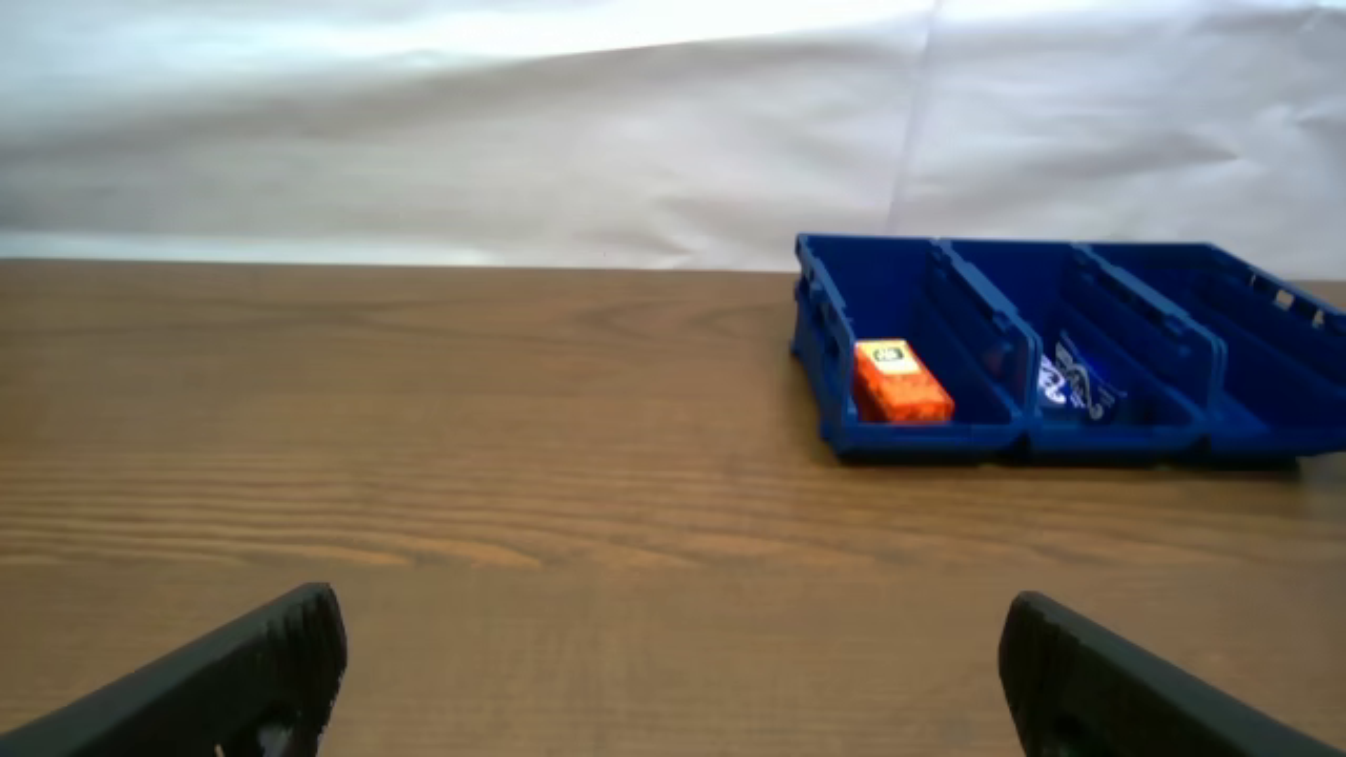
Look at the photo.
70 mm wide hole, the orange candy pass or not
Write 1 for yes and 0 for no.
1

